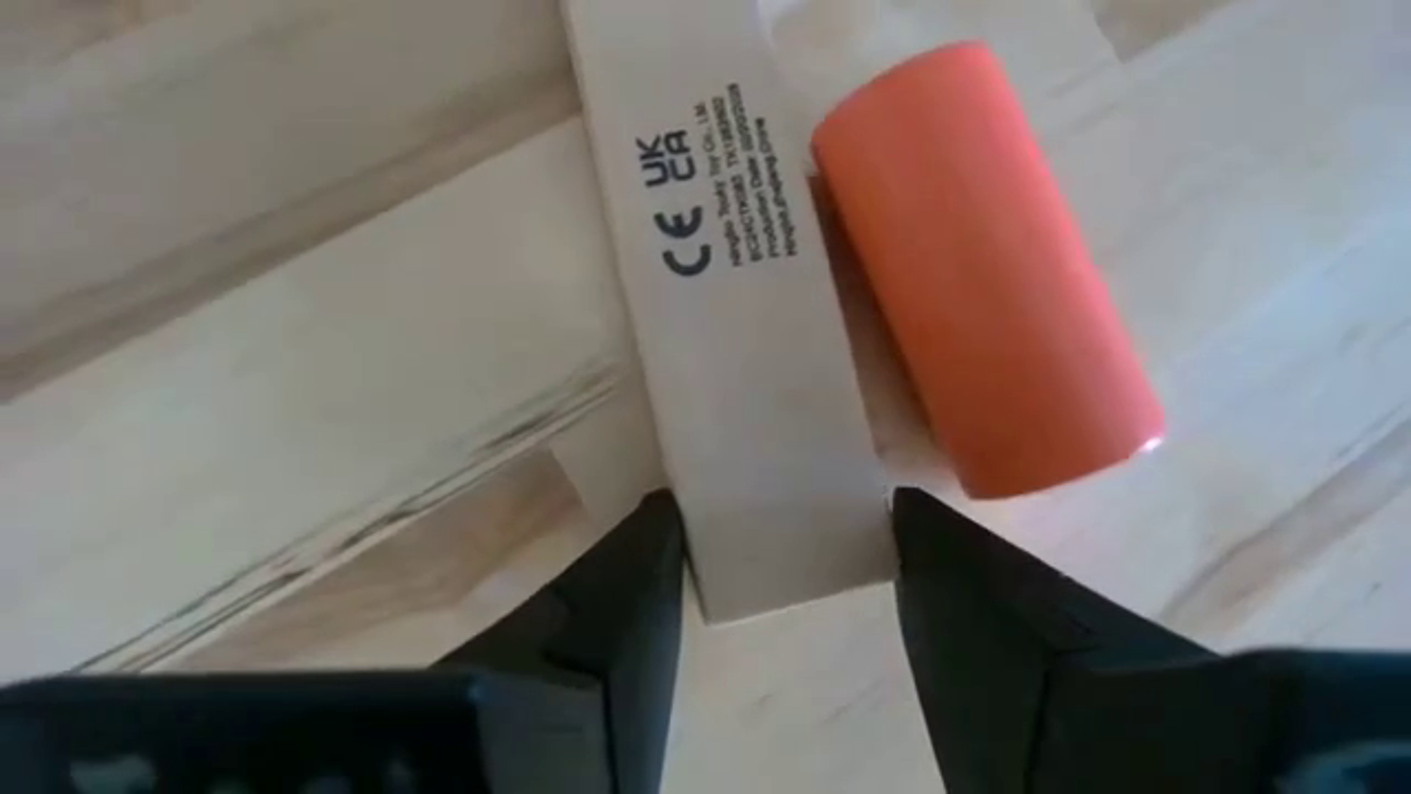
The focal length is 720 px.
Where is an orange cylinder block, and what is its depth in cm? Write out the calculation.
Position in the image: (993, 265)
Edge pixels: (886, 72), (1075, 480)
Span in the image = sqrt((1075 - 886)^2 + (480 - 72)^2) = 450 px
True span ≈ 6.4 cm
Distance = focal length * true span / span in the image = 720 * 6.4 / 450 = 10.2 cm
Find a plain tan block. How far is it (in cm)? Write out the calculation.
Position in the image: (728, 287)
Edge pixels: (629, 315), (831, 268)
Span in the image = sqrt((831 - 629)^2 + (315 - 268)^2) = 207 px
True span ≈ 3.1 cm
Distance = focal length * true span / span in the image = 720 * 3.1 / 207 = 10.8 cm
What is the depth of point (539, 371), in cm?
11.2
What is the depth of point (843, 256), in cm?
11.9
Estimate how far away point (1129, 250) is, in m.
0.13
